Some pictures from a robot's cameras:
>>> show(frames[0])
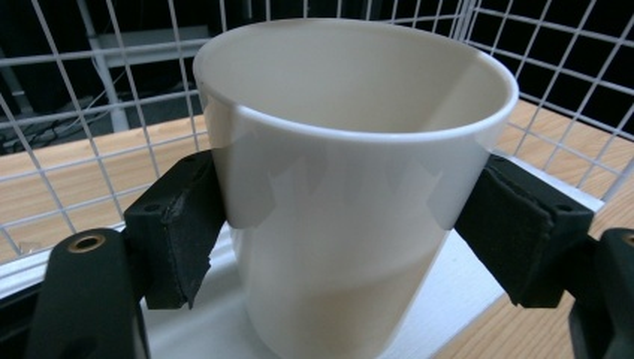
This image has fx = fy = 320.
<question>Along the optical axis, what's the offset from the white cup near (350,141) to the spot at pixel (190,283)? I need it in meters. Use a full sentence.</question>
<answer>Relative to the white cup near (350,141), the spot at pixel (190,283) is further back by 0.024 m.</answer>
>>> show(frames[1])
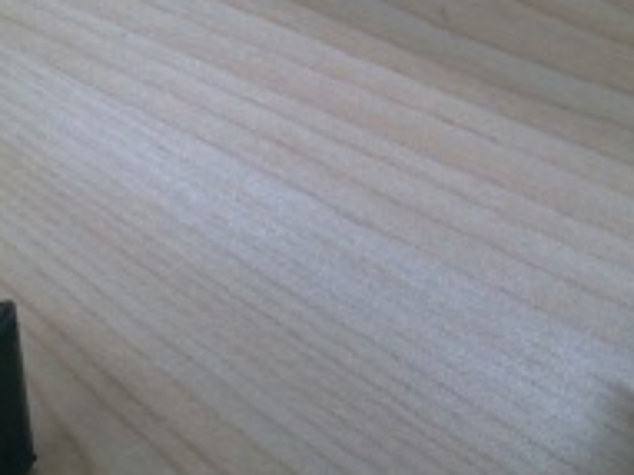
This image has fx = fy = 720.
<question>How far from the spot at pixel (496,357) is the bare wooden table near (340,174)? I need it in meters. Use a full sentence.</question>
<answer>The segment joining the bare wooden table near (340,174) and the spot at pixel (496,357) has a length of 0.038 m.</answer>
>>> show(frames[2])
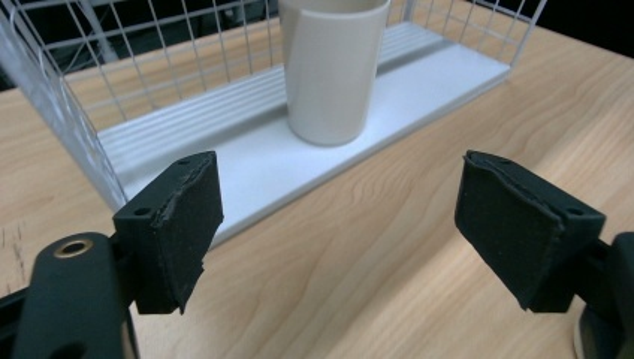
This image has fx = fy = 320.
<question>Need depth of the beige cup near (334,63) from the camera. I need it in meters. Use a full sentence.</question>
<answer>Measured from the camera, the beige cup near (334,63) is 0.201 m away.</answer>
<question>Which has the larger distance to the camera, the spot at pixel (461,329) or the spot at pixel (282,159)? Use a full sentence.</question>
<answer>Between the spot at pixel (461,329) and the spot at pixel (282,159), the one lying at greater depth is the spot at pixel (282,159).</answer>
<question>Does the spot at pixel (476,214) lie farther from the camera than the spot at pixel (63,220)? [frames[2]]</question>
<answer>no</answer>
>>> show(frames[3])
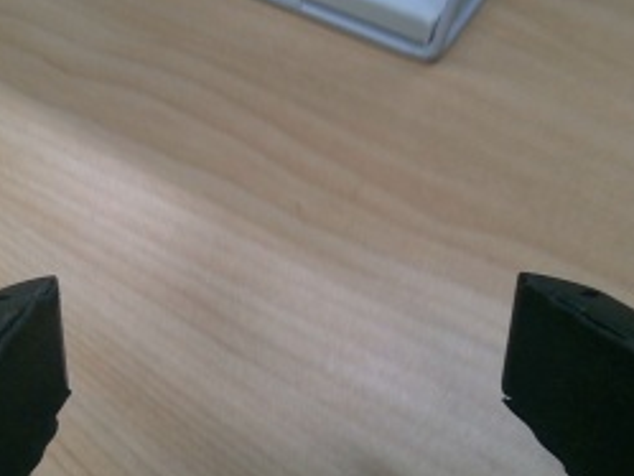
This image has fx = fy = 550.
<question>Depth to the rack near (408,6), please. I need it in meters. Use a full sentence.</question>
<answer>The rack near (408,6) lies at roughly 0.192 m from the camera.</answer>
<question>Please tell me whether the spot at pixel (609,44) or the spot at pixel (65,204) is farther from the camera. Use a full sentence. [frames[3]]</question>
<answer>As for the spot at pixel (609,44) and the spot at pixel (65,204), the farther away is the spot at pixel (609,44).</answer>
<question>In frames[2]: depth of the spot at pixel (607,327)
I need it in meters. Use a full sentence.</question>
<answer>From where the picture was taken, the spot at pixel (607,327) is about 0.061 m away.</answer>
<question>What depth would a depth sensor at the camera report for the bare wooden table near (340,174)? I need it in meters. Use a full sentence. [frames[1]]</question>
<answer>The bare wooden table near (340,174) appears at a camera distance of 0.120 m.</answer>
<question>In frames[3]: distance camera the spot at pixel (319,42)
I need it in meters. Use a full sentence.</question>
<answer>The spot at pixel (319,42) has a depth from the camera of 0.205 m.</answer>
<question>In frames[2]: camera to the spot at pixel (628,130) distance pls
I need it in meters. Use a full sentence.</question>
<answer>The spot at pixel (628,130) appears at a camera distance of 0.324 m.</answer>
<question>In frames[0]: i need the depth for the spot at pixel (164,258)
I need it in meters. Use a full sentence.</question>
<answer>The spot at pixel (164,258) appears at a camera distance of 0.070 m.</answer>
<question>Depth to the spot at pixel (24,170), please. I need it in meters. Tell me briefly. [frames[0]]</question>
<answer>The depth of the spot at pixel (24,170) is 0.242 m.</answer>
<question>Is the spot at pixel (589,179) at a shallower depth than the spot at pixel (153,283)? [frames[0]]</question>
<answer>no</answer>
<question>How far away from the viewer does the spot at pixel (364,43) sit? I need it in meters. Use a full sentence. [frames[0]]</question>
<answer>The spot at pixel (364,43) appears at a camera distance of 0.113 m.</answer>
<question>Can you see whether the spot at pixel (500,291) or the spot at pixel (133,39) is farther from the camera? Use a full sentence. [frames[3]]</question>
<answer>Out of the spot at pixel (500,291) and the spot at pixel (133,39), the one further from the camera is the spot at pixel (133,39).</answer>
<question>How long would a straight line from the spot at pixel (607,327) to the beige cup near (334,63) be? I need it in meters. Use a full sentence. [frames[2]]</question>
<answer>The distance separating the spot at pixel (607,327) and the beige cup near (334,63) is roughly 0.177 m.</answer>
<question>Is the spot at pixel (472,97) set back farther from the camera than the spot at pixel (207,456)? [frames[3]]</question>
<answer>yes</answer>
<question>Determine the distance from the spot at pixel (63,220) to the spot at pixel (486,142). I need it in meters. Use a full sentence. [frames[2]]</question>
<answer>A straight line from the spot at pixel (63,220) to the spot at pixel (486,142) would be 0.346 m long.</answer>
